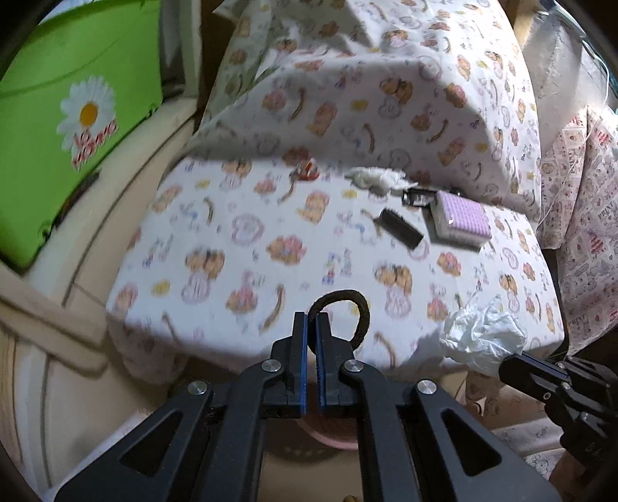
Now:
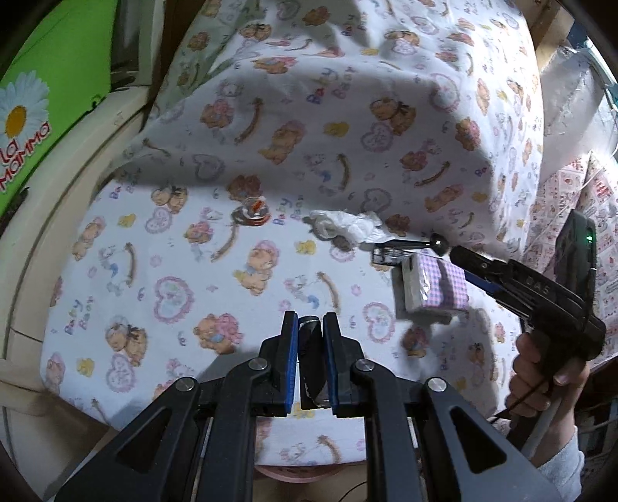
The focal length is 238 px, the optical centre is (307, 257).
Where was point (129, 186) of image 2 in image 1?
[201, 162]
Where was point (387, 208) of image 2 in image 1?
[409, 165]
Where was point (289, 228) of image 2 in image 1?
[334, 183]
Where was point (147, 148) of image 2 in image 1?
[219, 129]
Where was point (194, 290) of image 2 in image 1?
[264, 222]
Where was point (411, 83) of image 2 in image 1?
[404, 65]
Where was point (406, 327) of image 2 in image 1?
[439, 250]
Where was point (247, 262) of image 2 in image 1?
[305, 203]
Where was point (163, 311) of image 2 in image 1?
[239, 238]
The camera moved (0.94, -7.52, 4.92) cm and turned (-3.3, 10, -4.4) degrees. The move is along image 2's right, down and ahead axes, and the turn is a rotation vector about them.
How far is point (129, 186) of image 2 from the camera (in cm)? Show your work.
In image 1: (201, 162)
Lens distortion: too large to triangulate
Depth by eye ≈ 17.6 cm
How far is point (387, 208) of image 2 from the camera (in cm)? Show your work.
In image 1: (409, 165)
Lens distortion: too large to triangulate
Depth by eye ≈ 23.8 cm
